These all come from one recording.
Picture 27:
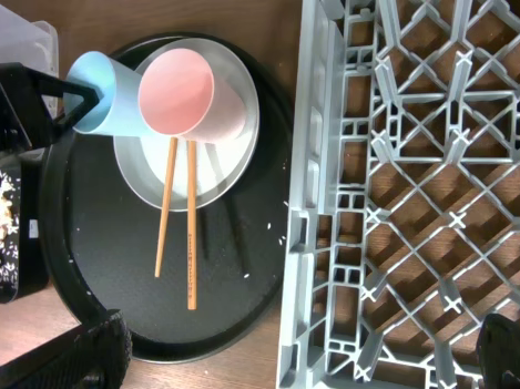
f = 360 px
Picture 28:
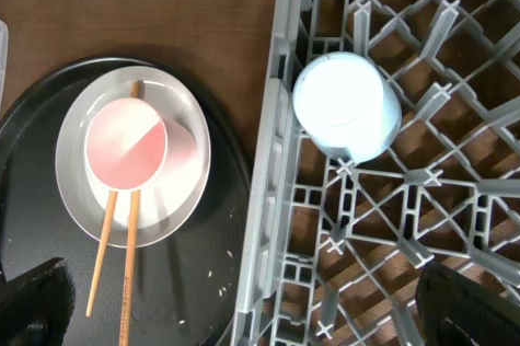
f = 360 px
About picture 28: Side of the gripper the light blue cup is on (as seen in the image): right
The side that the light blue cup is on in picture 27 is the left.
